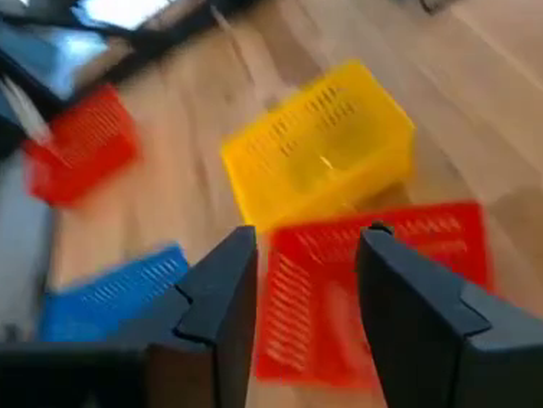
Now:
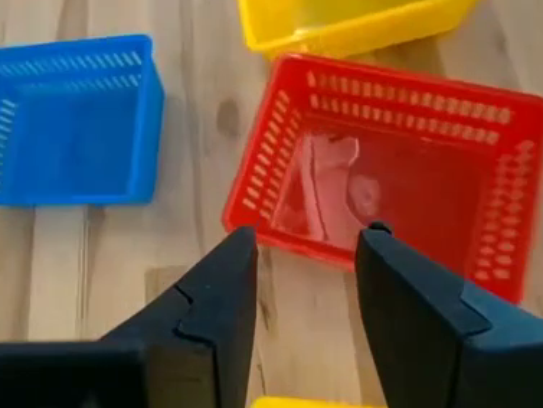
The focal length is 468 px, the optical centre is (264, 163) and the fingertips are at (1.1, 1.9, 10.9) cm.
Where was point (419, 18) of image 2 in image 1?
[371, 170]
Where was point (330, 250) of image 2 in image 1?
[357, 377]
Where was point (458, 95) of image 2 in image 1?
[414, 218]
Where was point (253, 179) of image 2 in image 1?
[275, 333]
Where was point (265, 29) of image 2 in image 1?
[261, 213]
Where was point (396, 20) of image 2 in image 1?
[354, 178]
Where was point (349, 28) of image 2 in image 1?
[324, 193]
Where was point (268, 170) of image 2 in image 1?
[290, 326]
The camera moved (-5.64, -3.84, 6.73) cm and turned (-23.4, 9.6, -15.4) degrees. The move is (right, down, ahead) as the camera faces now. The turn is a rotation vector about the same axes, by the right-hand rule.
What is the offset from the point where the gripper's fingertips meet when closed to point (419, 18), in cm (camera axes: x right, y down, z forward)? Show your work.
In image 1: (371, 170)
Lens distortion: small
Without the rotation = (371, 170) rotated by (23.4, -9.6, 15.4) degrees = (316, -7)
Disparity in x = 316 − 419 = -103 px
Pixels from centre = 316 − 264 = 52 px
Depth = (focal length × move right − pixels from centre × move ahead) / disparity = (468 × (-5.64) − 52 × 6.73) / (-103) = (-2639.52 − 349.96) / (-103) = -2989.48 / (-103) = 29.0 cm
Right of the camera = (x − centre x) × depth / focal length = (419 − 264) × 29.0 / 468 = 9.6 cm
Down from the camera = (y − centre y) × depth / focal length = (18 − 163) × 29.0 / 468 = -9.0 cm
From the fingertips = (right, down, depth) − fingertips = (9.6, -9.0, 29.0) − (1.1, 1.9, 10.9) = (8.5, -10.9, 18.1) cm
Between the fingers? no
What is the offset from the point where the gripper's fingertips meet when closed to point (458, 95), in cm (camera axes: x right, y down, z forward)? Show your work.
In image 1: (414, 218)
Lens distortion: small
Without the rotation = (414, 218) rotated by (23.4, -9.6, 15.4) degrees = (340, 54)
Disparity in x = 340 − 458 = -118 px
Pixels from centre = 340 − 264 = 76 px
Depth = (focal length × move right − pixels from centre × move ahead) / disparity = (468 × (-5.64) − 76 × 6.73) / (-118) = (-2639.52 − 511.48) / (-118) = -3151 / (-118) = 26.7 cm
Right of the camera = (x − centre x) × depth / focal length = (458 − 264) × 26.7 / 468 = 11.1 cm
Down from the camera = (y − centre y) × depth / focal length = (95 − 163) × 26.7 / 468 = -3.9 cm
From the fingertips = (right, down, depth) − fingertips = (11.1, -3.9, 26.7) − (1.1, 1.9, 10.9) = (10.0, -5.8, 15.8) cm
Between the fingers? no
